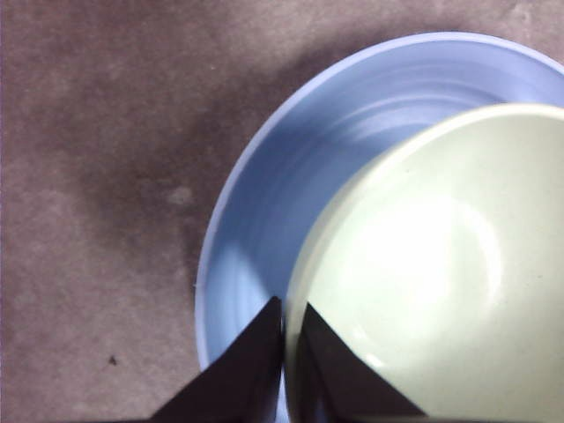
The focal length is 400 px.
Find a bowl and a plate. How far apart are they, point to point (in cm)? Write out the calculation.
Bowl: at (441, 263), depth ≈ 14.4 cm
Plate: at (283, 185), depth ≈ 16.1 cm
Gap in the image plane ≈ 6.4 cm
Depth gap = 16.1 - 14.4 = 1.7 cm
Total distance = √(gap in the image plane² + depth gap²) = √(6.4² + 1.7²) = 6.6 cm
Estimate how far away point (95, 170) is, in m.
0.156
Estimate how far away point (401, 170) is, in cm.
12.4
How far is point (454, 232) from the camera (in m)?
0.143
